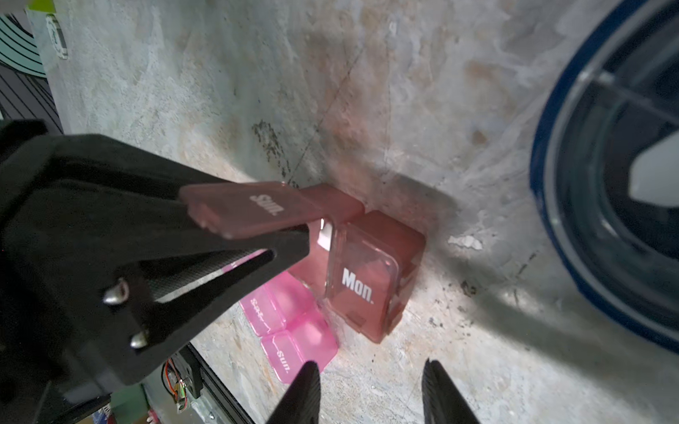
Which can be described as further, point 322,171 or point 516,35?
point 322,171

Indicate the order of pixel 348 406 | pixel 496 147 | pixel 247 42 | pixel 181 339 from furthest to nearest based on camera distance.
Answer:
1. pixel 348 406
2. pixel 247 42
3. pixel 181 339
4. pixel 496 147

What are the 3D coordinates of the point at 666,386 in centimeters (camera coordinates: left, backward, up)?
(-8.9, -6.9, -4.4)

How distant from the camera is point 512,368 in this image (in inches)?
3.80

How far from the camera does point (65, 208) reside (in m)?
0.080

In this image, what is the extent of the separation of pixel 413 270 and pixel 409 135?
46 mm

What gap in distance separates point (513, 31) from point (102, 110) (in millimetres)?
375

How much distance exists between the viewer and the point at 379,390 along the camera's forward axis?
14.9 centimetres

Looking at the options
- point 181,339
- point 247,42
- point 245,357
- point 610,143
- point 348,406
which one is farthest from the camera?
point 245,357

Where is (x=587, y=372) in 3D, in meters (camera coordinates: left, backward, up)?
(-0.077, -0.081, -0.046)

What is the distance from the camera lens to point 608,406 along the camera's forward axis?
0.261 feet

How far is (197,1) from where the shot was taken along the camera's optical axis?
0.511 ft

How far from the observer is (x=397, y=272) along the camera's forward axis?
3.70 inches

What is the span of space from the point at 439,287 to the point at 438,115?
5.9 centimetres

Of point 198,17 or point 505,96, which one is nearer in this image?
point 505,96

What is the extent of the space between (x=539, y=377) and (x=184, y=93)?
0.756 feet

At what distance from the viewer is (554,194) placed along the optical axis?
0.207ft

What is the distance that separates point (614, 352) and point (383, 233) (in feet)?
0.246

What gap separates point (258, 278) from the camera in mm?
117

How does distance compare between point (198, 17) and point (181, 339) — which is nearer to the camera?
point (181, 339)

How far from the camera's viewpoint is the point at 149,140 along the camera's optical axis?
253 mm

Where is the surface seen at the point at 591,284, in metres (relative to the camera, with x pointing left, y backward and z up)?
(-0.058, -0.061, -0.016)
